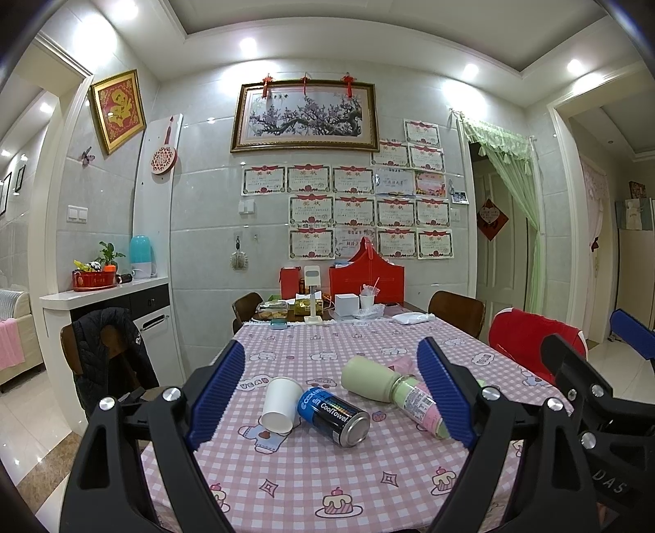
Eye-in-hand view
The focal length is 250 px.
Query: What is the distance between the camera and point (430,157)? Reply in plain English.
Result: Roughly 1.54 m from the viewpoint.
Query: From where the camera is, is point (352,177) the more distant one compared to point (518,232)?
Result: no
Query: Depth estimate for point (377,262), please. Reply in plain English.
Result: I'd say 1.35 m.
Query: How far off is point (308,143) from whoever took this picture? Reply in plain English.
Result: Estimated at 1.46 m.
Query: Find the real distance, not the image one, between point (352,177) and point (170,333). Reply in plain English.
Result: 1.58 m
Query: Estimate the distance between the camera and point (170,333). Reply in plain English.
Result: 1.42 m.
Query: Using depth, how far is point (320,119) from point (518,232)? Reply in plain English.
Result: Estimated: 2.00 m.
Query: I need to know if point (320,119) is closer than 2.9 m to the camera.
Result: yes
